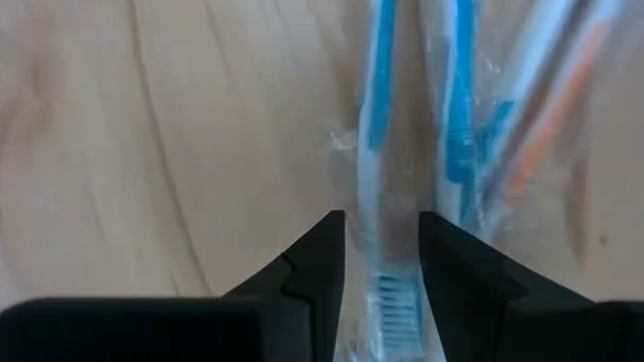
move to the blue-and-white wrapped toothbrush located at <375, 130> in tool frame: Left 0.2 cm, then up 2.6 cm, then forward 1.2 cm.
